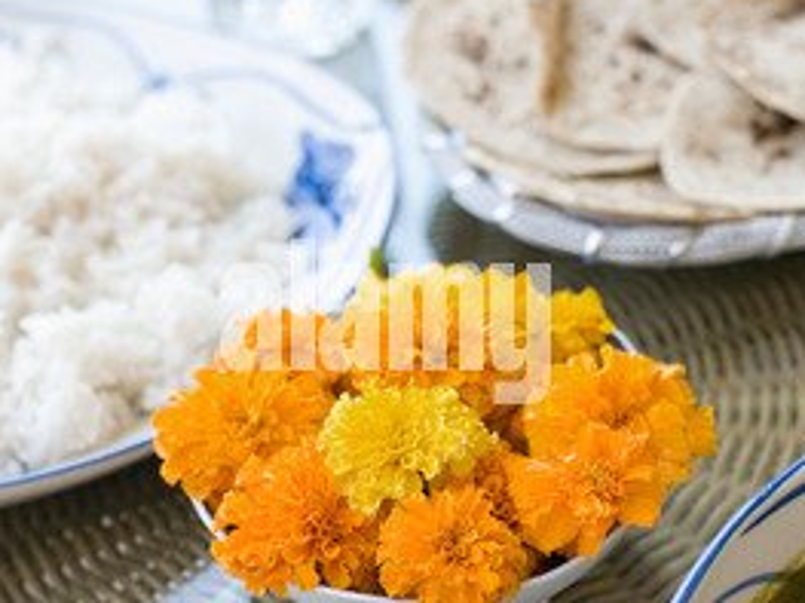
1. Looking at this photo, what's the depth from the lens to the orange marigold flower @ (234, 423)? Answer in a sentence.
Measured from the camera, the orange marigold flower @ (234, 423) is 568 millimeters away.
